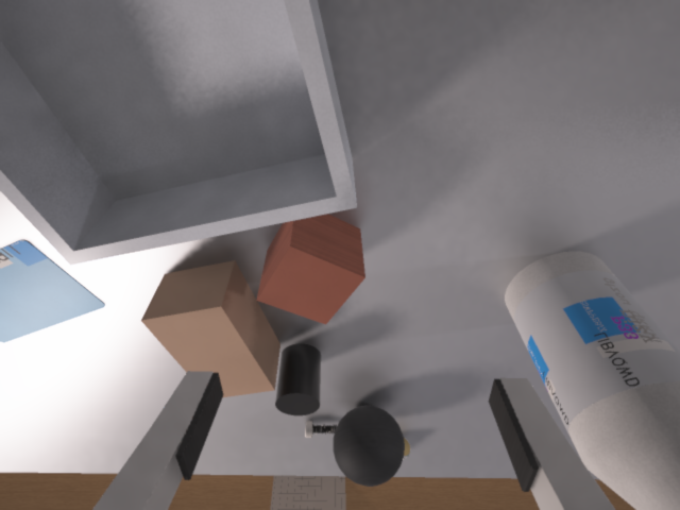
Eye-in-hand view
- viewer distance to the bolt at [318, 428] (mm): 302
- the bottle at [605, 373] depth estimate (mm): 147
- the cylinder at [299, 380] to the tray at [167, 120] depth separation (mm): 77
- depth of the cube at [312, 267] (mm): 151
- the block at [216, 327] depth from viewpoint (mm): 178
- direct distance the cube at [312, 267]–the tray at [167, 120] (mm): 80
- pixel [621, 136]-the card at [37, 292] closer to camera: pixel [621, 136]
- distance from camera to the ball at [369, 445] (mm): 253
